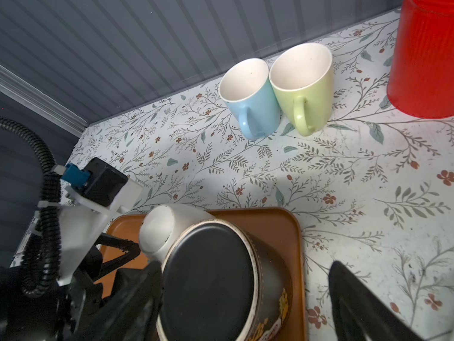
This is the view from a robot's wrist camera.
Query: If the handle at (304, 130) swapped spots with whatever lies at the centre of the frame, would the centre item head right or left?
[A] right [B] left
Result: [A]
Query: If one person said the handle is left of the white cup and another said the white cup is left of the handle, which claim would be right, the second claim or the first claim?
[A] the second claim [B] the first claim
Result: [A]
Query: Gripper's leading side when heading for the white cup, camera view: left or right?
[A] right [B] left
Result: [B]
